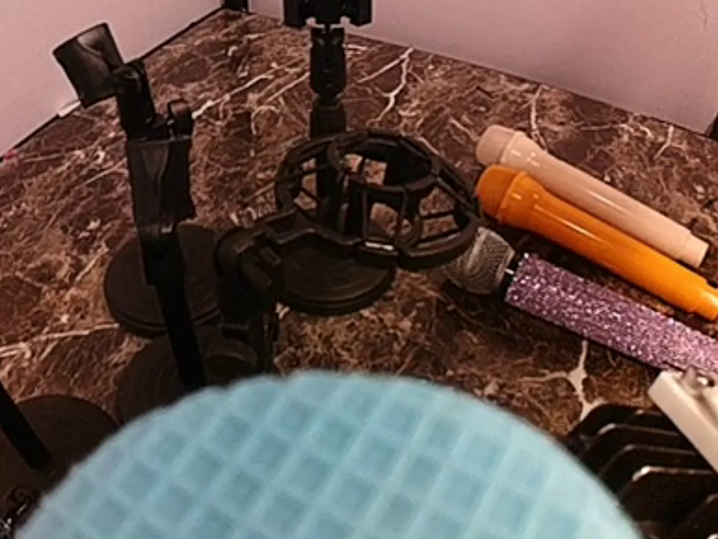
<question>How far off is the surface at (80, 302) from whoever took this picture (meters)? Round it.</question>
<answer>Its depth is about 0.47 m.</answer>
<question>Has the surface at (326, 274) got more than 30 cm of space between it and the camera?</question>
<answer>yes</answer>
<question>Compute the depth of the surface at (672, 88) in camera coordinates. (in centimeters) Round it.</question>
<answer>It's roughly 73 cm from the lens.</answer>
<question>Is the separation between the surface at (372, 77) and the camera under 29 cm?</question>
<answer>no</answer>
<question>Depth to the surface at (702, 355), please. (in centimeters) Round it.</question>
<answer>It's 42 cm away.</answer>
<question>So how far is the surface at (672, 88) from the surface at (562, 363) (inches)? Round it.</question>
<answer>Close to 19 in.</answer>
